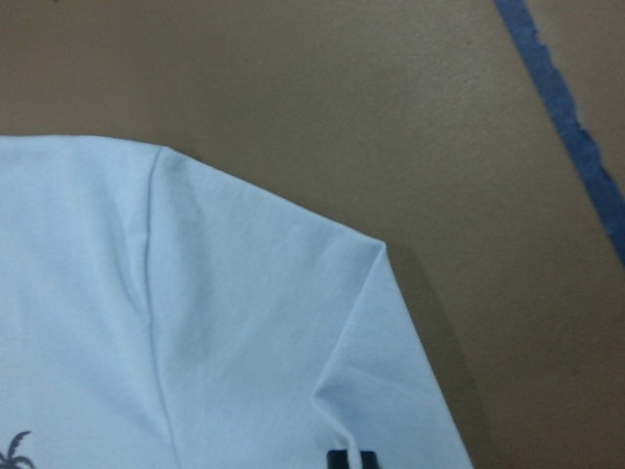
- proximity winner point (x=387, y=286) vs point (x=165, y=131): point (x=387, y=286)
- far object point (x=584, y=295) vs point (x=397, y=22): point (x=397, y=22)
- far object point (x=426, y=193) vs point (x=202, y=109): point (x=202, y=109)
